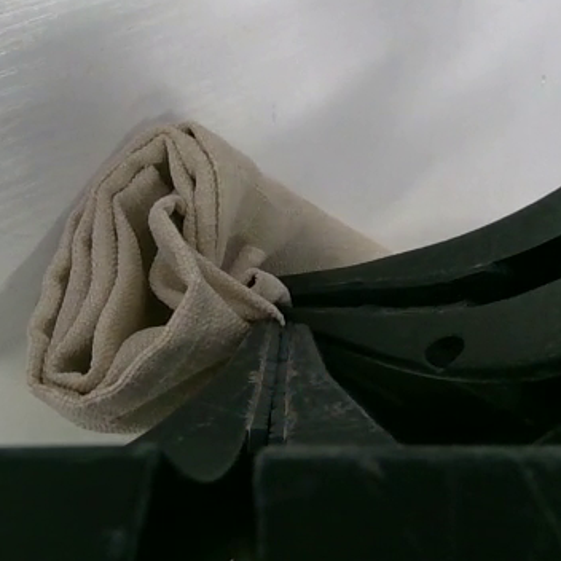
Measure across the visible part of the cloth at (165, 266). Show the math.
Physical size: about 7.9 cm
Opposite edges: (29, 367), (276, 184)
Size in pixels = sqrt((276 - 29)^2 + (367 - 184)^2) = 307 px
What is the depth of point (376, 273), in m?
0.153
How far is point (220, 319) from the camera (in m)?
0.141
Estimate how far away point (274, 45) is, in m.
0.183
